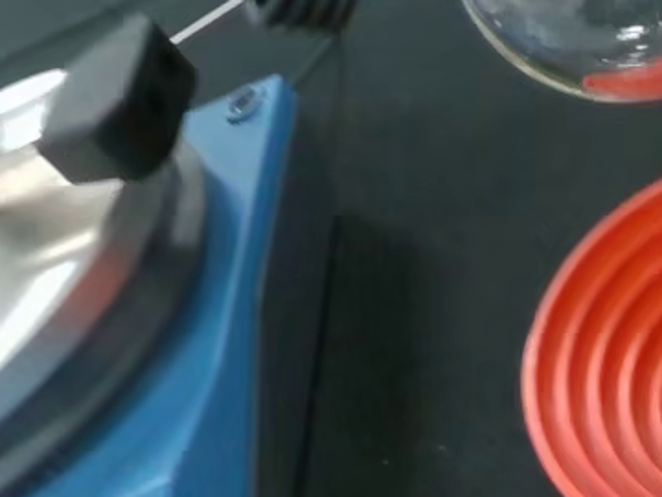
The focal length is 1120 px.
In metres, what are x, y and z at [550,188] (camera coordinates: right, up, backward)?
(0.068, 0.018, -0.344)

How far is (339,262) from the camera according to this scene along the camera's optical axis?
0.377m

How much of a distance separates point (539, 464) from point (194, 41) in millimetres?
321

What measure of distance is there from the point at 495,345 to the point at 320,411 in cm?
5.7

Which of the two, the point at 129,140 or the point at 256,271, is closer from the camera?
the point at 129,140

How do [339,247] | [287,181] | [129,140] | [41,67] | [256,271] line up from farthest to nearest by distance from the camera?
[41,67], [339,247], [287,181], [256,271], [129,140]

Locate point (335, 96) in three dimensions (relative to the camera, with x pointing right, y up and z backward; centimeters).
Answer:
(0.2, 6.0, -44.3)

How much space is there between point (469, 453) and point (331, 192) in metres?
0.126

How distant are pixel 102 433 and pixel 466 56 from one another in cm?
20.5

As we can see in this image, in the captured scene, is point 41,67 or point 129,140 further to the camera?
point 41,67

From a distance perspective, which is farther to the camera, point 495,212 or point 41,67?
point 41,67

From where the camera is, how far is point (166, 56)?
0.869ft

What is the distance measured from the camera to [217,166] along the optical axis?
1.142 feet

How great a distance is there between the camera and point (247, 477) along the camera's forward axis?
281 millimetres

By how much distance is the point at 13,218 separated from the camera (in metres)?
0.296

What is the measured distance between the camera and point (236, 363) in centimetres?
29.1

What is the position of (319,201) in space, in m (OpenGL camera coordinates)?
(-0.004, 0.016, -0.376)

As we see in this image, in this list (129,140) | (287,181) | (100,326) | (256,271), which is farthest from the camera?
(287,181)

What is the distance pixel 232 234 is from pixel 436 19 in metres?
0.167

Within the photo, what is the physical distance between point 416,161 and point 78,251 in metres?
0.146

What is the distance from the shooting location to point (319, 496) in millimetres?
317

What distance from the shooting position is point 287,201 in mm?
343

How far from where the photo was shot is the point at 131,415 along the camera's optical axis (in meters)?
0.286
